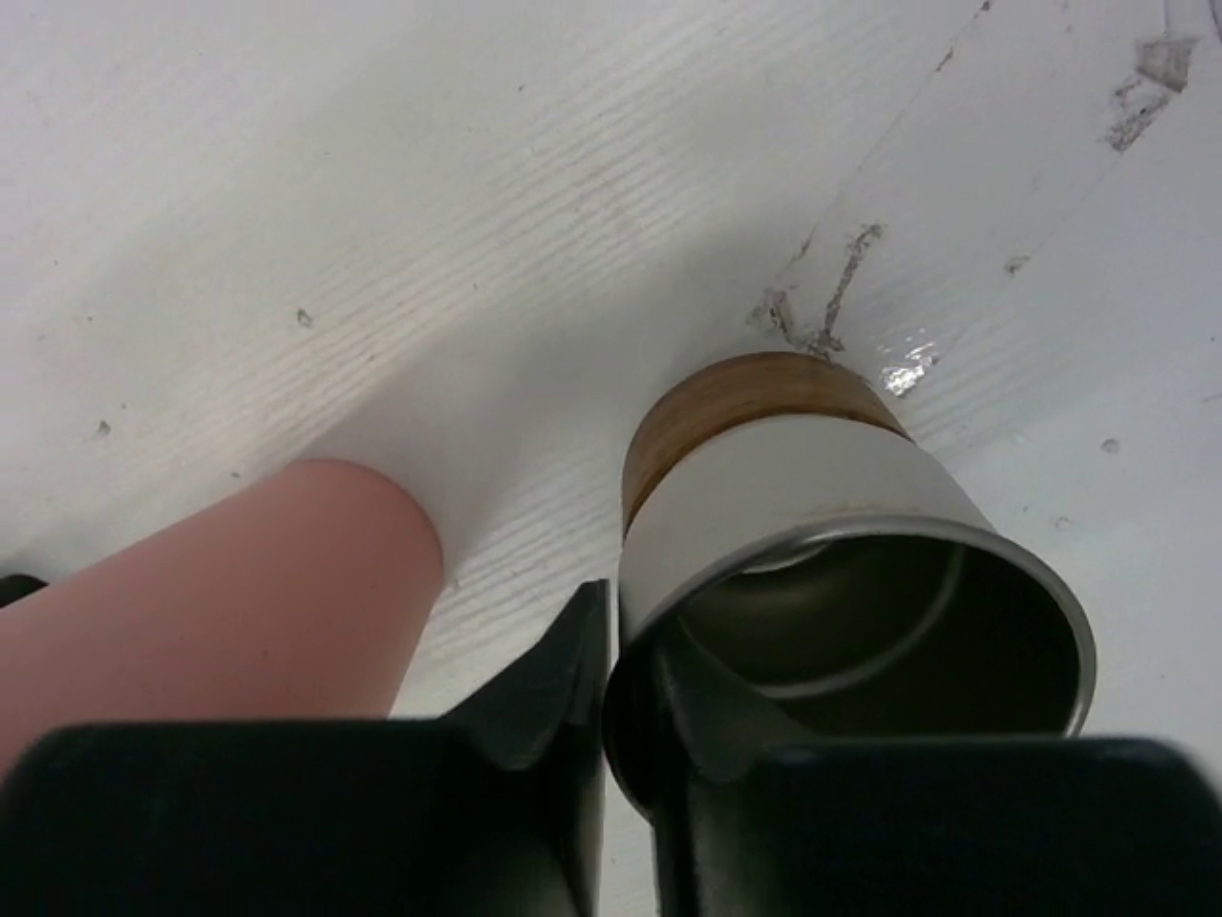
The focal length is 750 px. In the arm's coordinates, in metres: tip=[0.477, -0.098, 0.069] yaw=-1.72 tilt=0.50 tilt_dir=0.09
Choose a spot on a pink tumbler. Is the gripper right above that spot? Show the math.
Pink tumbler: at (210, 593)
Spot straight below the gripper: (630, 522)
Gap right in the picture ≈ -0.067 m
Gap up in the picture ≈ 0.005 m, after correcting for the viewing angle (in raw pixels, the point is below the landing spot)
Picture right, in the arm's axes = (cos(yaw), sin(yaw)) = (cos(-1.72), sin(-1.72)) = (-0.149, -0.989)
Picture up, in the arm's axes = (-sin(yaw), cos(yaw)) = (0.989, -0.149)
Move = gap right × picture right + gap up × picture up = -0.067 × (-0.149, -0.989) + 0.005 × (0.989, -0.149) = (0.015, 0.066) m
Target = tip + move = (0.477, -0.098) + (0.015, 0.066) = (0.492, -0.032) m
Length of the move = √(0.015² + 0.066²) = 0.068 m
Lined up (within 0.02 m)? 0.068 ≥ 0.02, so no
